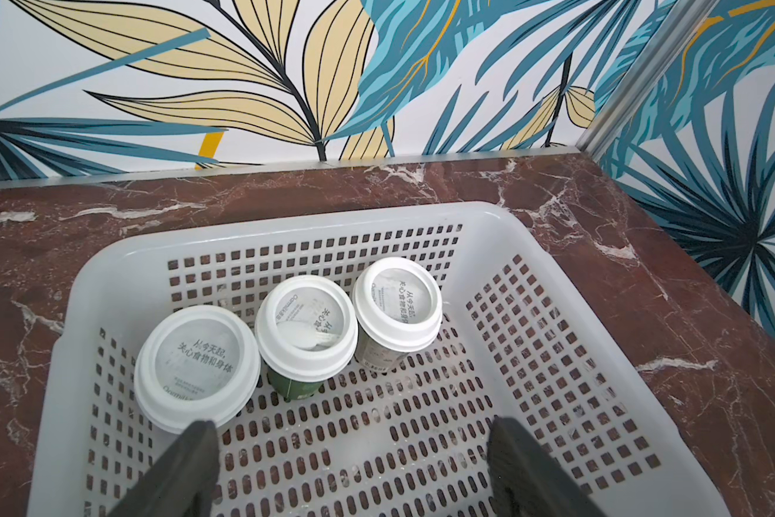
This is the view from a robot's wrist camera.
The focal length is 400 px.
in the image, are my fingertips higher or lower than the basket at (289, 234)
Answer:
Lower.
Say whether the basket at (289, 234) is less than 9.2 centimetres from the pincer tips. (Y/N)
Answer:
N.
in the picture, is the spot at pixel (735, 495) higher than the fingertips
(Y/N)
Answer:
N.
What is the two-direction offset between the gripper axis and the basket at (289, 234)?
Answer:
4.6 centimetres left and 6.1 centimetres down.
